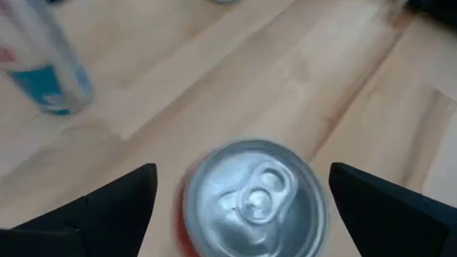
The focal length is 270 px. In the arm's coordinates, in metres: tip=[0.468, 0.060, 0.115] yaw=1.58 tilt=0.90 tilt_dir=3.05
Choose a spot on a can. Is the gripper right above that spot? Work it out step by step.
Can: pixel (10, 28)
Going straight down, the gripper lands at: (247, 172)
Error right in the image ≈ -0.137 m
Error up in the image ≈ 0.093 m
Image right, in the arm's axes = (cos(yaw), sin(yaw)) = (cos(1.58), sin(1.58)) = (-0.009, 1.000)
Image up, in the arm's axes = (-sin(yaw), cos(yaw)) = (-1.000, -0.009)
Move = error right × image right + error up × image up = -0.137 × (-0.009, 1.000) + 0.093 × (-1.000, -0.009) = (-0.092, -0.138) m
Target = tip + move = (0.468, 0.060) + (-0.092, -0.138) = (0.376, -0.078) m
Distance to move = √((-0.092)² + (-0.138)²) = 0.166 m
Lined up (within 0.02 m)? 0.166 ≥ 0.02, so no
